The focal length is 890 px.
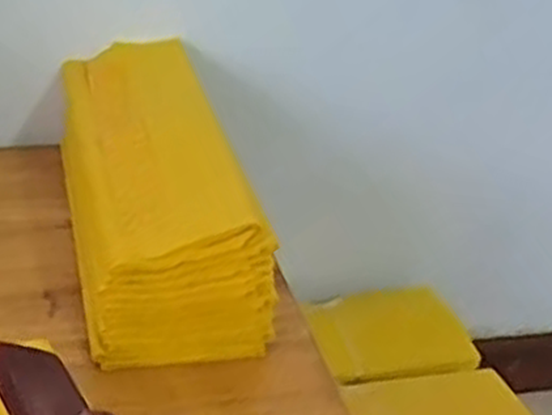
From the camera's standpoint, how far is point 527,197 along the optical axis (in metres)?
1.282

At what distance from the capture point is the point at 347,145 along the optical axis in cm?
140.7

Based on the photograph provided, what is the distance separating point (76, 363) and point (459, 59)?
2.665ft

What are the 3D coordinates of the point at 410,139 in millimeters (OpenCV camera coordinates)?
(190, -96, 1344)

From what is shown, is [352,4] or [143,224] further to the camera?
[352,4]

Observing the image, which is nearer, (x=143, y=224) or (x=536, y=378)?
(x=143, y=224)

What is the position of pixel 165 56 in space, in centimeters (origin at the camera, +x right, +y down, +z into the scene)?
(-10.3, -13.9, 83.2)

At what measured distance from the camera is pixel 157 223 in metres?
0.633

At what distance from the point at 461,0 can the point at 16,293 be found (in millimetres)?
789

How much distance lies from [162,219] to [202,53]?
2.951ft

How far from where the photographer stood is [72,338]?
64.4cm

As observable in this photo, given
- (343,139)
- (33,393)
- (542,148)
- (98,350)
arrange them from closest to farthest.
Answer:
(33,393), (98,350), (542,148), (343,139)

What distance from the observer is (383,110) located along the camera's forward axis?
1351 mm

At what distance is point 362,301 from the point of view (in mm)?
1056

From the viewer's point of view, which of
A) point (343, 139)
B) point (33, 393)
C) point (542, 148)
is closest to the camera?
point (33, 393)

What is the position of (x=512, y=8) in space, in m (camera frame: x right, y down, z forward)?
(0.291, -0.247, 1.207)

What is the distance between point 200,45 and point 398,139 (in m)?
0.377

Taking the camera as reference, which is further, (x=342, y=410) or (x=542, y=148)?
(x=542, y=148)

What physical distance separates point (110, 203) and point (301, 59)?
82.3 cm

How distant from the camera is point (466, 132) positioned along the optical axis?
129.9 centimetres

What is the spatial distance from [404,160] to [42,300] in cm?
79.4

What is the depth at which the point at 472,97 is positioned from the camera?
127.9cm

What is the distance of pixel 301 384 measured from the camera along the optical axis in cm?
64.5
